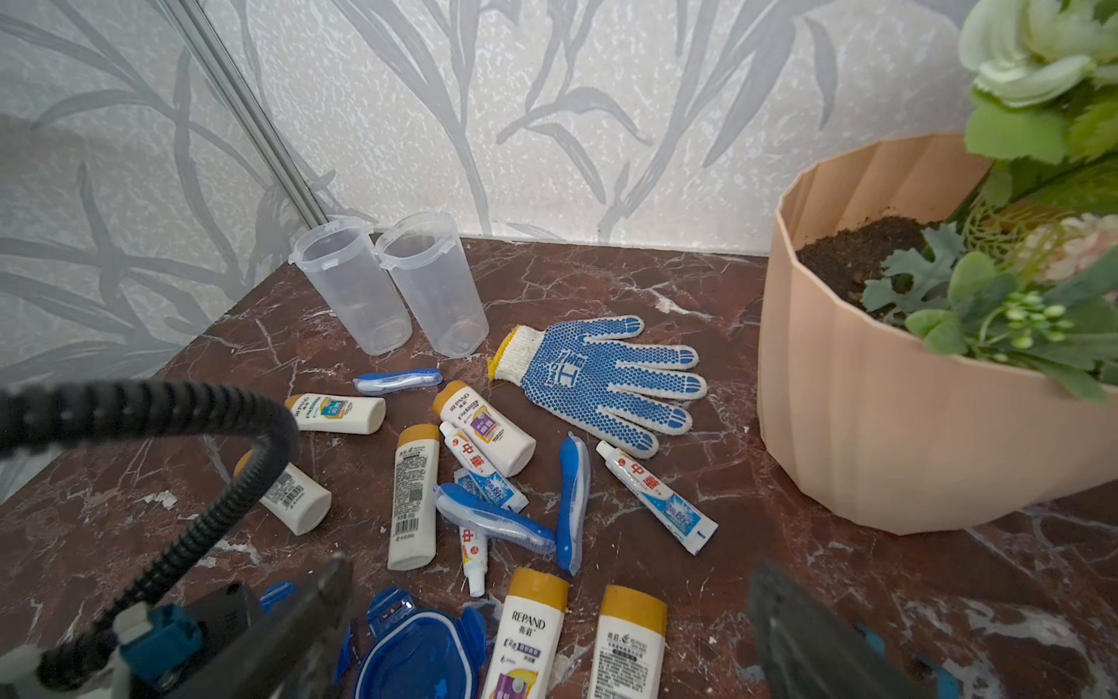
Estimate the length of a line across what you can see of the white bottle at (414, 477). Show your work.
Real size ≈ 12.0 cm
Endpoints: (411, 569), (416, 425)
Size in pixels = √((416 - 411)² + (569 - 425)²) = 144 px
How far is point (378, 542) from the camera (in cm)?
34.4
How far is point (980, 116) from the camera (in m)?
0.14
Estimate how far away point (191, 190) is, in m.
0.63
